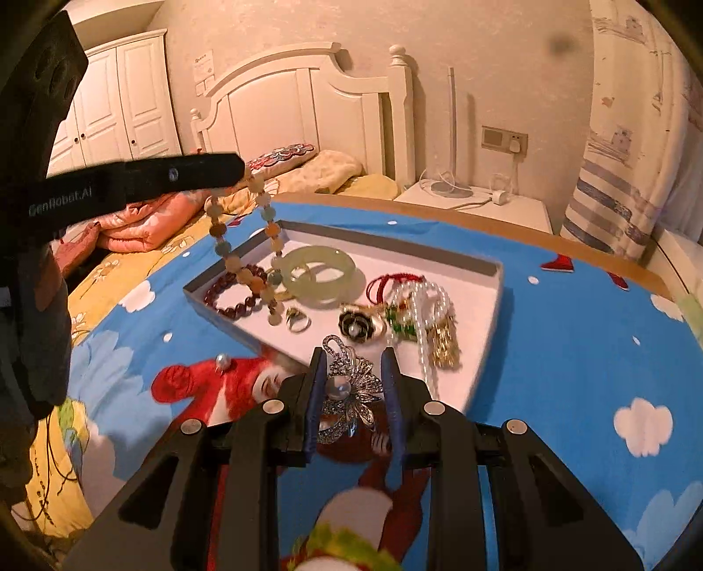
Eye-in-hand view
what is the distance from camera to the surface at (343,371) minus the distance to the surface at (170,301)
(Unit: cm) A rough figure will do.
-16 cm
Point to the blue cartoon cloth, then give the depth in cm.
(571,334), 19 cm
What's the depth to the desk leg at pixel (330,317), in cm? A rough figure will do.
Desk leg not found
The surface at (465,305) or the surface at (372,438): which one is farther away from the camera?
The surface at (465,305)
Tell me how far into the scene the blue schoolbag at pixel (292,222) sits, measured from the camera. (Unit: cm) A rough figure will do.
Not found
